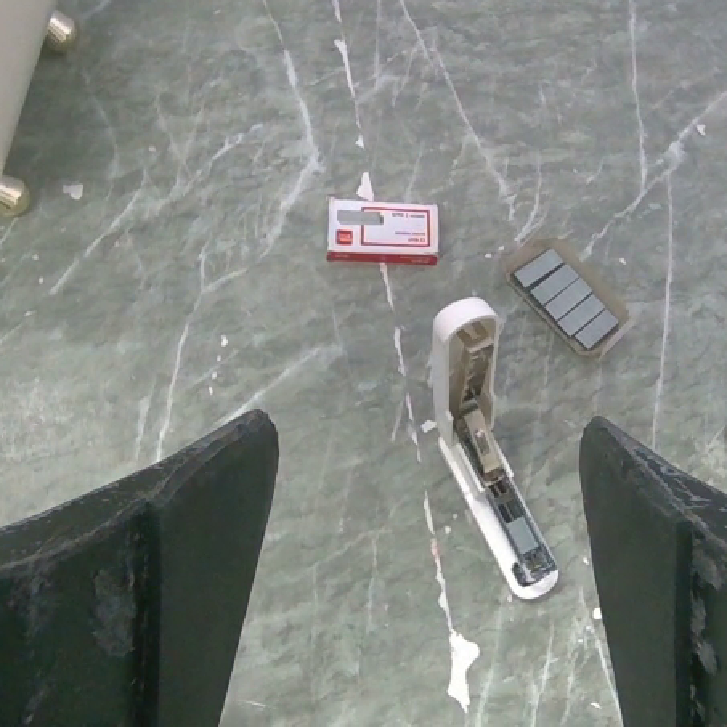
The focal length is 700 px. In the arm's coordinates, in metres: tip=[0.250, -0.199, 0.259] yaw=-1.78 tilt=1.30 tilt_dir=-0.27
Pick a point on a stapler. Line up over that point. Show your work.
Stapler: at (467, 324)
Spot straight below the gripper: (351, 556)
Gap right in the picture ≈ 0.039 m
Gap up in the picture ≈ 0.088 m
Picture right, in the arm's axes = (cos(yaw), sin(yaw)) = (cos(-1.78), sin(-1.78)) = (-0.208, -0.978)
Picture up, in the arm's axes = (-sin(yaw), cos(yaw)) = (0.978, -0.208)
Move = gap right × picture right + gap up × picture up = 0.039 × (-0.208, -0.978) + 0.088 × (0.978, -0.208) = (0.078, -0.056) m
Goal = tip + move = (0.250, -0.199) + (0.078, -0.056) = (0.328, -0.255) m
Distance to move = √(0.078² + (-0.056)²) = 0.096 m
Lined up already (within 0.02 m)? 0.096 ≥ 0.02, so no
